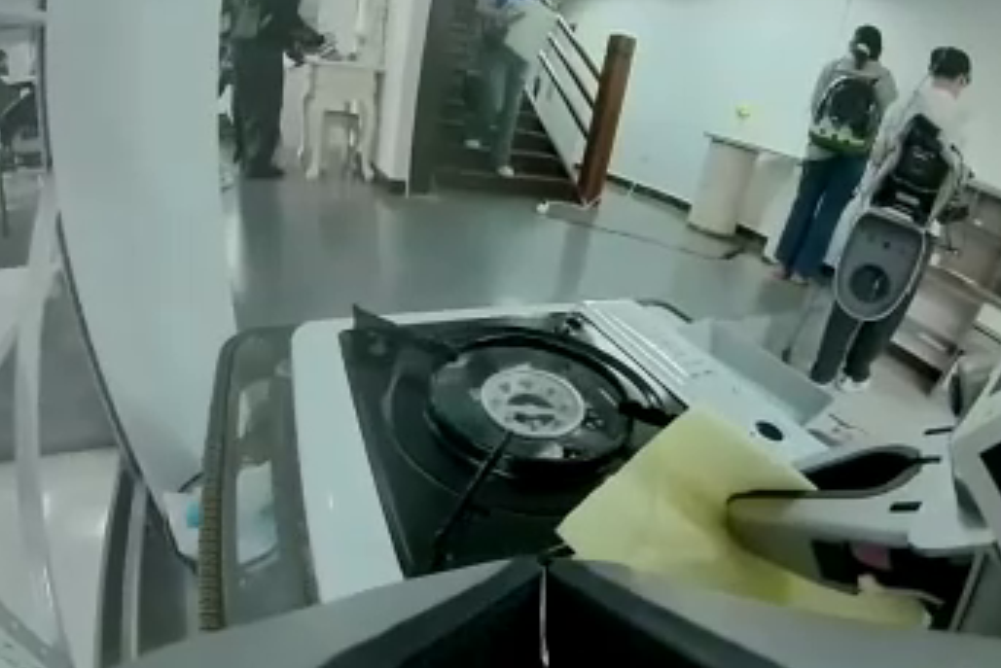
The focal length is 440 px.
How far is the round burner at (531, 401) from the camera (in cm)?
29.3
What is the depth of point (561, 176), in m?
3.390
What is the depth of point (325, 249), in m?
1.900
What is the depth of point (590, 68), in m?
3.157
